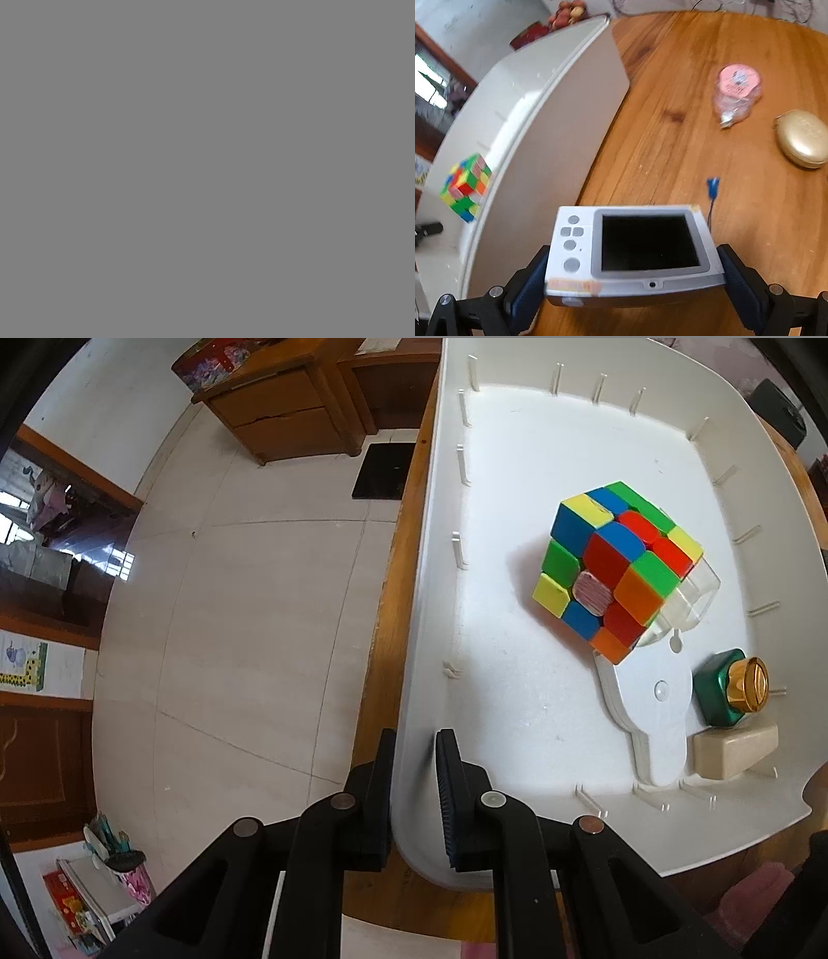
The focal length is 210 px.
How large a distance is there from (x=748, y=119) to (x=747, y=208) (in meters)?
0.085

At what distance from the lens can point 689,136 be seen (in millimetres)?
173

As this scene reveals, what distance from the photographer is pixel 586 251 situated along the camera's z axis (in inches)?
3.71

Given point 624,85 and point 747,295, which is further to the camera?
point 624,85

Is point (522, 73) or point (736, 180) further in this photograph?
point (522, 73)

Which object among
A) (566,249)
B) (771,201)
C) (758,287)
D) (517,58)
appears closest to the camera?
(758,287)

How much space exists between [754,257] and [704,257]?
53mm

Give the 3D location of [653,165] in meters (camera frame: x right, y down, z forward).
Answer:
(0.027, -0.002, 0.173)

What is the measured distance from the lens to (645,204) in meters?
0.159

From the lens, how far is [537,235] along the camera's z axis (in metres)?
0.140

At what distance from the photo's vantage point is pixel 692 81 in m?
0.205

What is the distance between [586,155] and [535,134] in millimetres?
62

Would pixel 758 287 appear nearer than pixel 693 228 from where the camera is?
Yes

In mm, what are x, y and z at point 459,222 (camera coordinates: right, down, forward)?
(-276, 81, 262)

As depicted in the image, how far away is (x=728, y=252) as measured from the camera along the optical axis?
0.088m

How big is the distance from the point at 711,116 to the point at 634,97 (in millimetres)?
89

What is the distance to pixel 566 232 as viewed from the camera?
0.337 feet

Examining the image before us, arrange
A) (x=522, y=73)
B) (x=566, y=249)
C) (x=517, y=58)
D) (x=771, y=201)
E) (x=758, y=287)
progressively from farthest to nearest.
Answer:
1. (x=522, y=73)
2. (x=517, y=58)
3. (x=771, y=201)
4. (x=566, y=249)
5. (x=758, y=287)

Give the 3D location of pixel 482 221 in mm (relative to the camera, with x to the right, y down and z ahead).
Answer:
(-82, 28, 98)

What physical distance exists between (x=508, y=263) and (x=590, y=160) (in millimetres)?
113

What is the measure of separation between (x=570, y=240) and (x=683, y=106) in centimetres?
16.0

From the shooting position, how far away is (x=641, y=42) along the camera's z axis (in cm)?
28.7

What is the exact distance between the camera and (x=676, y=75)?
0.218m
